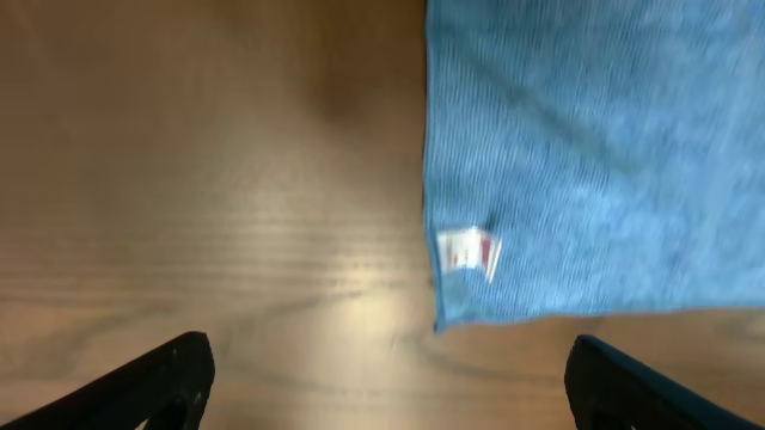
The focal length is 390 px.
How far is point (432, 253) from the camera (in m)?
0.20
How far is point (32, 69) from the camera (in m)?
0.16
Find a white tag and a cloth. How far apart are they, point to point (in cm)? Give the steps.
White tag: pixel (465, 253), depth: about 20.2 cm
Cloth: pixel (598, 155), depth: about 18.5 cm
Gap across the image: about 7.7 cm
Depth gap = 20.2 - 18.5 = 1.7 cm
Distance = sqrt(gap across the image^2 + depth gap^2) = sqrt(7.7^2 + 1.7^2) = 7.9 cm
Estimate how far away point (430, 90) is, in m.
0.17
